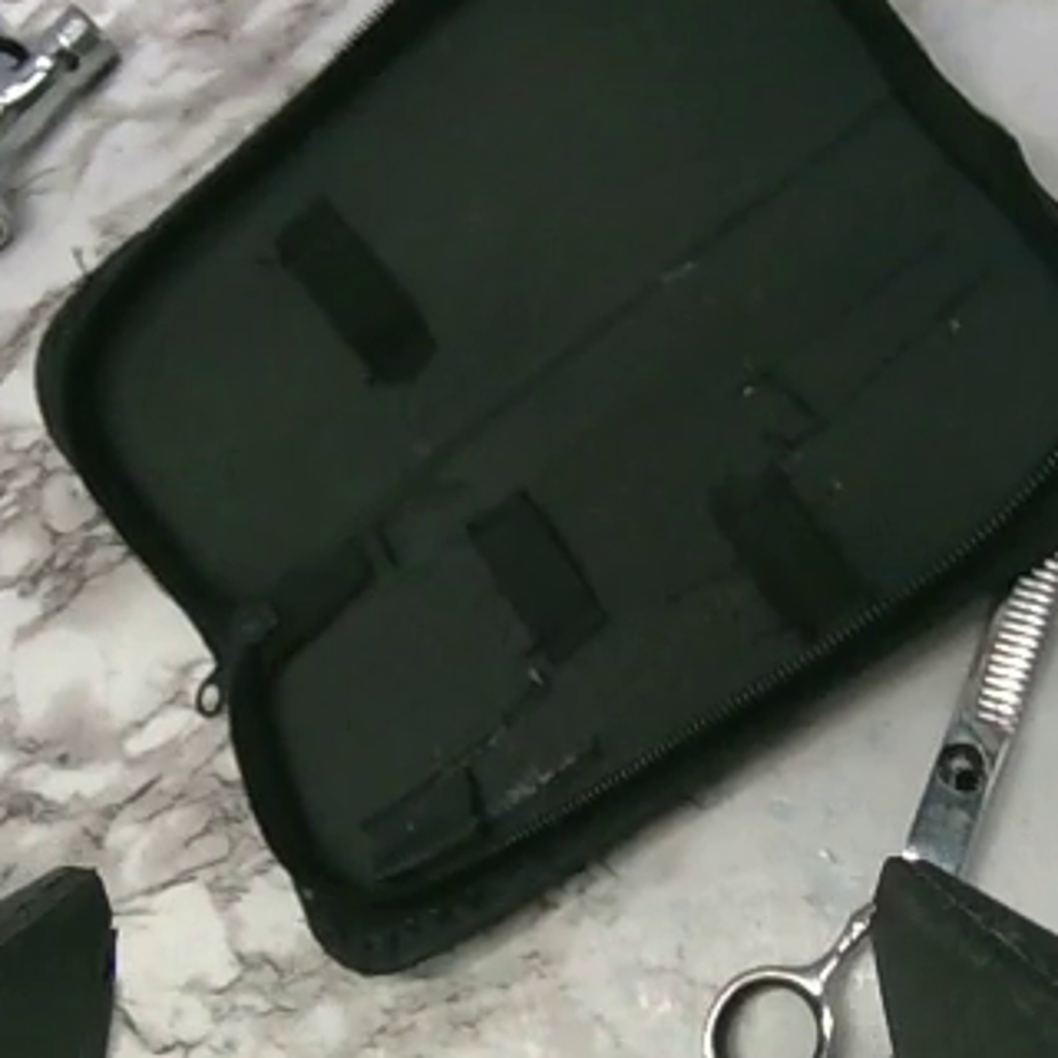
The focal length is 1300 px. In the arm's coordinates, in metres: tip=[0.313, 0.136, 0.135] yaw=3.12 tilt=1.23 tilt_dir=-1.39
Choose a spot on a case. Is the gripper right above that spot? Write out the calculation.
Case: pixel (600, 424)
Going straight down, the gripper lands at: (808, 987)
Gap right in the picture ≈ -0.035 m
Gap up in the picture ≈ 0.123 m
Picture right, in the arm's axes = (cos(yaw), sin(yaw)) = (cos(3.12), sin(3.12)) = (-1.000, 0.022)
Picture up, in the arm's axes = (-sin(yaw), cos(yaw)) = (-0.022, -1.000)
Move = gap right × picture right + gap up × picture up = -0.035 × (-1.000, 0.022) + 0.123 × (-0.022, -1.000) = (0.032, -0.124) m
Target = tip + move = (0.313, 0.136) + (0.032, -0.124) = (0.345, 0.012) m
Distance to move = √(0.032² + (-0.124)²) = 0.128 m
Lined up (within 0.02 m)? 0.128 ≥ 0.02, so no
